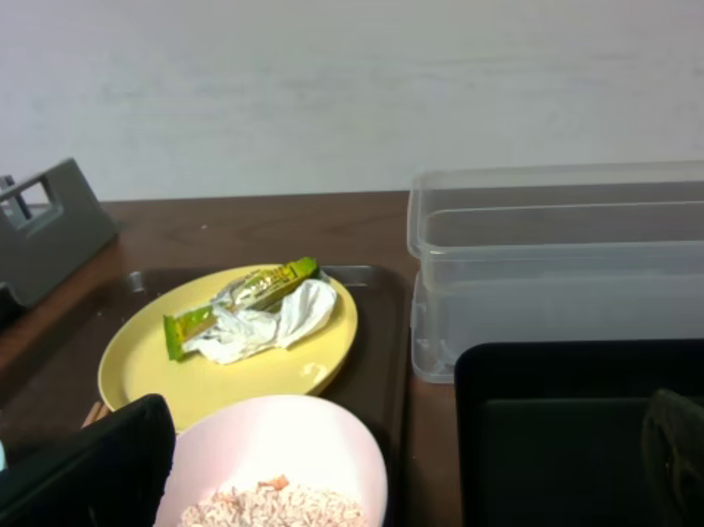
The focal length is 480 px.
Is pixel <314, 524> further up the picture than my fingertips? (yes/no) No.
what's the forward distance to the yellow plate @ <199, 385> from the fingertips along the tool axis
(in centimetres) 19.6 centimetres.
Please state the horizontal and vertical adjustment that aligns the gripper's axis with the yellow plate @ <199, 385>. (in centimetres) 14.2 centimetres left; 14.8 centimetres down.
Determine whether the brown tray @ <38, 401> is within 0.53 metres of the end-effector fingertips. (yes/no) Yes.
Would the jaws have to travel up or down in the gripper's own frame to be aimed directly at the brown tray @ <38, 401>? Down.
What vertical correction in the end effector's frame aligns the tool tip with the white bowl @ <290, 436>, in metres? 0.129 metres down.
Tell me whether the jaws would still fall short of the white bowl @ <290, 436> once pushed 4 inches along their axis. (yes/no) Yes.
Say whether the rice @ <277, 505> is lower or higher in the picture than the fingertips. Lower.
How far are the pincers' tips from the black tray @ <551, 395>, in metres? 0.239 metres.
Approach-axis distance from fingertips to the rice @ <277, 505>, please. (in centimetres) 10.0 centimetres.
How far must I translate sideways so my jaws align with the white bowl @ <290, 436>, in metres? 0.061 metres left.
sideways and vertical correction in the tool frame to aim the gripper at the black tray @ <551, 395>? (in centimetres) 9.8 centimetres right; 13.5 centimetres down.
